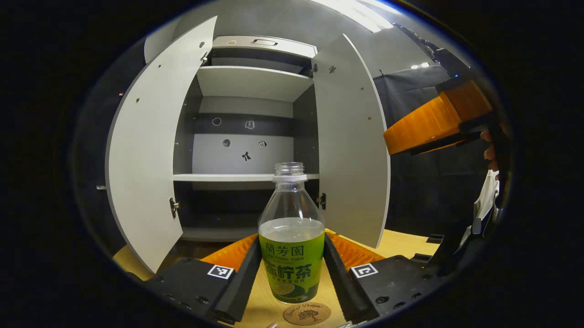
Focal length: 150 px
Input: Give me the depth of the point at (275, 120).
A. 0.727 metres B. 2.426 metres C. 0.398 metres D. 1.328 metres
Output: A
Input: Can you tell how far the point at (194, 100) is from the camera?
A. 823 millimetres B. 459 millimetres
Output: B
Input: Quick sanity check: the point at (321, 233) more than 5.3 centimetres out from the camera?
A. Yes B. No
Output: A
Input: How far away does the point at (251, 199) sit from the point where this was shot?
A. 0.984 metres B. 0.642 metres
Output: B
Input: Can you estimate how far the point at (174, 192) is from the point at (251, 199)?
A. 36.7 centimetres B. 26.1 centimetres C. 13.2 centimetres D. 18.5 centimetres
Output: A
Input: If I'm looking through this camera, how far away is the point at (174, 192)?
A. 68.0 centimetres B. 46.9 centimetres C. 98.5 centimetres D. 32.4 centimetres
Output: D
